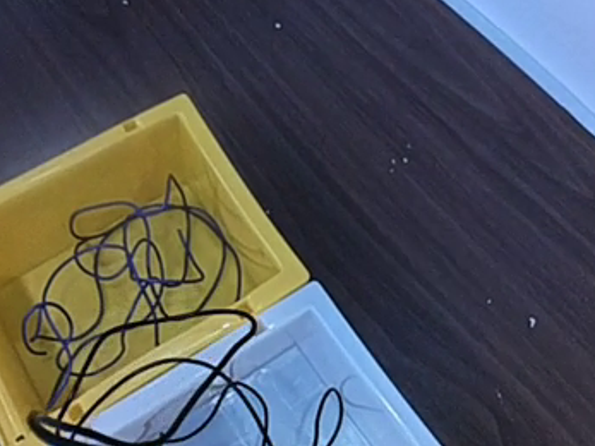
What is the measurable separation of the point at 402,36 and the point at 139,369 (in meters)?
0.320

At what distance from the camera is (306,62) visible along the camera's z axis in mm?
412

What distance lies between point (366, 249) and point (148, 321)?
0.455 feet

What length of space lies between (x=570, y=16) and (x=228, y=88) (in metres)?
0.267

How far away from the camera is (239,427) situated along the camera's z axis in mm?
307

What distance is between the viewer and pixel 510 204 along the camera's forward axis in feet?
1.252

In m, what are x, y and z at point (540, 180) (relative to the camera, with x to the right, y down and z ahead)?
(0.174, -0.029, 0.392)

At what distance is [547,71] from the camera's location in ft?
1.475

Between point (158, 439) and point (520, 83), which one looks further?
point (520, 83)

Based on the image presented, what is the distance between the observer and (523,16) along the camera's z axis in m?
0.434

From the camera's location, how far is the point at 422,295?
1.148 feet

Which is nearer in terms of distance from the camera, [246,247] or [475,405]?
[246,247]

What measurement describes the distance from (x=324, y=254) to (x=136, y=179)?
0.122m

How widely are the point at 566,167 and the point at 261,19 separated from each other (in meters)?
0.257

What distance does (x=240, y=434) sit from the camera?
1.003ft

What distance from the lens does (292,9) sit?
43.4 centimetres

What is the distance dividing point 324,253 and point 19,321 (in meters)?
0.190

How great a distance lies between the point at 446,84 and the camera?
41.8 cm

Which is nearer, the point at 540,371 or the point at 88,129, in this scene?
the point at 540,371

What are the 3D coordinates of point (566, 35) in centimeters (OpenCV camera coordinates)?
(21.3, -15.0, 41.3)

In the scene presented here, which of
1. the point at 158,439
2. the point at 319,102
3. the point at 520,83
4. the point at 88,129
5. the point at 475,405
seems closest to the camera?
the point at 158,439

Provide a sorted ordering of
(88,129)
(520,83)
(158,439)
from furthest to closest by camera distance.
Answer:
(520,83), (88,129), (158,439)

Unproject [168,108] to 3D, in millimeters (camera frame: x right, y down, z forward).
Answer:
(-67, -58, 294)
